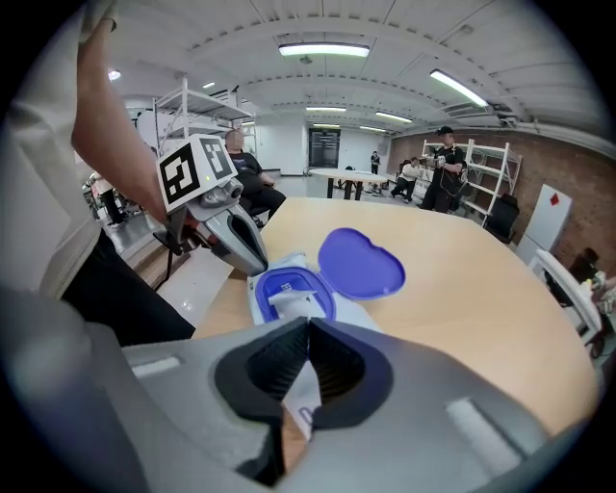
### camera to the point at 254,174 longer than camera to the point at 384,225?
[A] No
[B] Yes
B

### In terms of distance from the camera, does the point at 225,156 exceed the point at 334,145?
[A] No
[B] Yes
A

### Need depth of the point at 262,210 from the camera.
[A] 15.329 m
[B] 3.398 m
[C] 1.600 m
[D] 7.217 m
C

### Which is farther from the spot the photo was taken from, the point at 392,321 or the point at 410,261?
[A] the point at 392,321
[B] the point at 410,261
B

### Calculate the distance from the point at 225,156 to the point at 410,261.
[A] 0.384 m
[B] 0.274 m
A

### how far is the point at 254,174 from the point at 334,145 in real life
[A] 3.438 m
[B] 5.307 m
[C] 8.192 m
B

